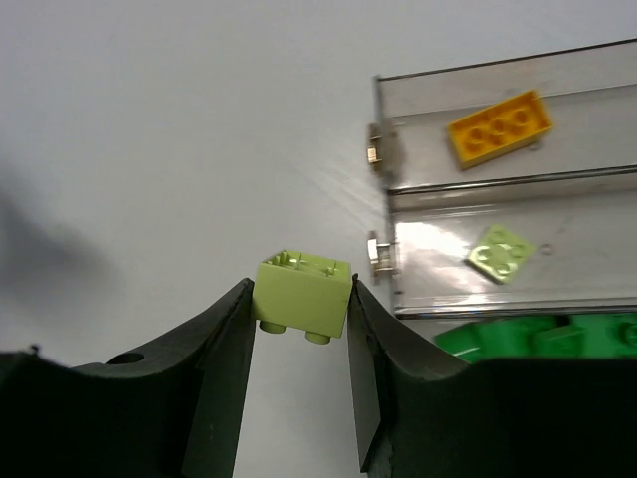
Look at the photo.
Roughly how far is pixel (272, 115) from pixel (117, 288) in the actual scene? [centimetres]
Approx. 22 cm.
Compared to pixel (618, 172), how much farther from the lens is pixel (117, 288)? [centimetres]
Approx. 14 cm.
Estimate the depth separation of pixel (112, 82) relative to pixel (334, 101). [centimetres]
Approx. 6 cm.
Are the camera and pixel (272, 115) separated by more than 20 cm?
Yes.
